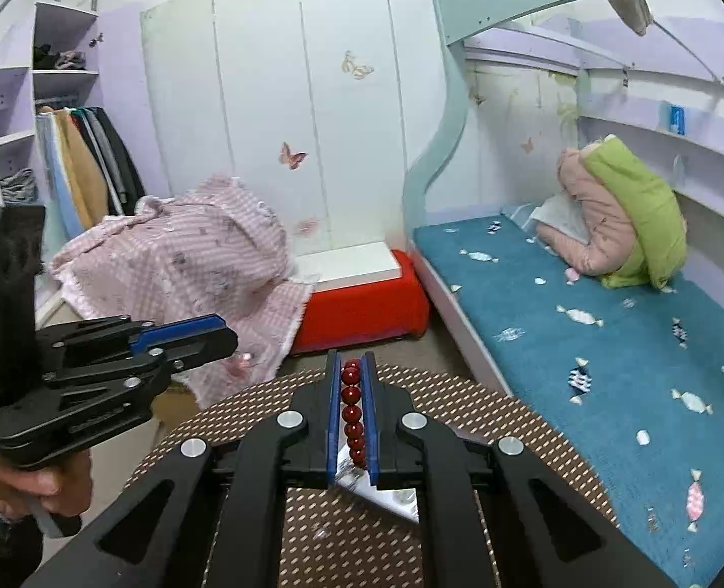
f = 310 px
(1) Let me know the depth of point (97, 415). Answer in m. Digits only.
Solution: 0.076
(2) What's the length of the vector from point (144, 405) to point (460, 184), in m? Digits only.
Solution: 1.593
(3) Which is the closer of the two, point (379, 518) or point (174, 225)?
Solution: point (379, 518)
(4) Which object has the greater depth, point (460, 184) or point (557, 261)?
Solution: point (460, 184)
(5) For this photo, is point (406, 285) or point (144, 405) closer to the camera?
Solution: point (144, 405)
